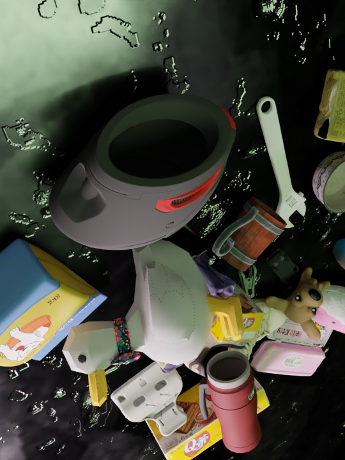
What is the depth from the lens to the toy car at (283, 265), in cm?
114.4
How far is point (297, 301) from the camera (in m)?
1.120
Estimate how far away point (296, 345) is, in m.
1.280
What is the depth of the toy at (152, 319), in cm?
90.2
